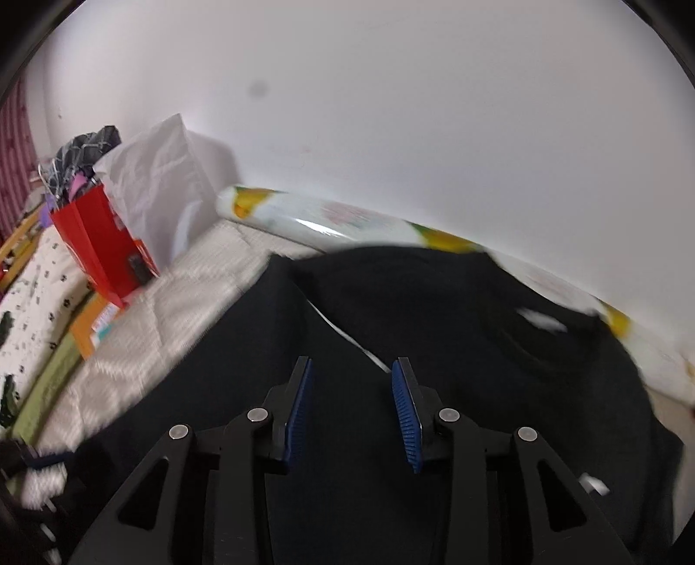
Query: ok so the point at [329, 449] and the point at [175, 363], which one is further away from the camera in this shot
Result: the point at [175, 363]
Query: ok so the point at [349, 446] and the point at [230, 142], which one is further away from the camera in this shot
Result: the point at [230, 142]
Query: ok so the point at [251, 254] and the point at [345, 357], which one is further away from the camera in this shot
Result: the point at [251, 254]
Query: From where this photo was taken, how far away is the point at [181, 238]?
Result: 34.0 cm
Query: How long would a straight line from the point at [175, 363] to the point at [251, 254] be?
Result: 15.0 cm
